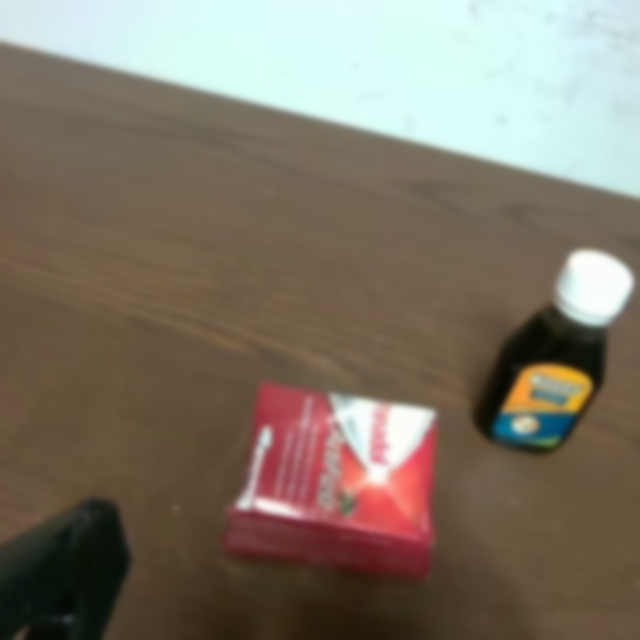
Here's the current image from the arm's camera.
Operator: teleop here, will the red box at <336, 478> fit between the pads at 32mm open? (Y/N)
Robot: N
